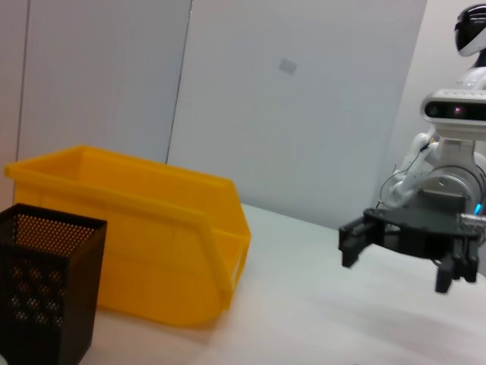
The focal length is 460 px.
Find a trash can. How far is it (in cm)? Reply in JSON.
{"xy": [137, 227], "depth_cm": 40.8}
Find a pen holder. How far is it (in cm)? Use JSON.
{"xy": [45, 281], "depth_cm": 29.9}
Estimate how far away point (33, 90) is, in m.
0.53
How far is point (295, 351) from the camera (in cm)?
44.0
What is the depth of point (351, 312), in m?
0.54
